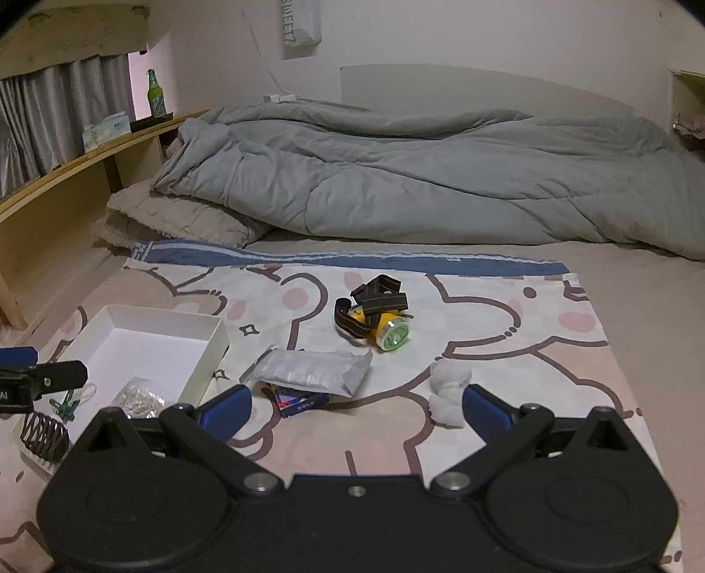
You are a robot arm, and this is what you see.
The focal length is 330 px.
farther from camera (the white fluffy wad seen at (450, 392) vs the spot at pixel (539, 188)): spot at pixel (539, 188)
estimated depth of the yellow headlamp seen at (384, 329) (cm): 42.7
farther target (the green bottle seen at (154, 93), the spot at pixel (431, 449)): green bottle seen at (154, 93)
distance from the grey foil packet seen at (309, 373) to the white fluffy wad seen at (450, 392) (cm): 15.9
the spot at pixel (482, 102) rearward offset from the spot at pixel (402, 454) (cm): 58.7
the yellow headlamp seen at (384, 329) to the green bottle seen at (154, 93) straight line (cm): 131.6
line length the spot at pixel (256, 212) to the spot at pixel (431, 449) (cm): 60.6
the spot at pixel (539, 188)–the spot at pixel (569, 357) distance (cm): 41.8
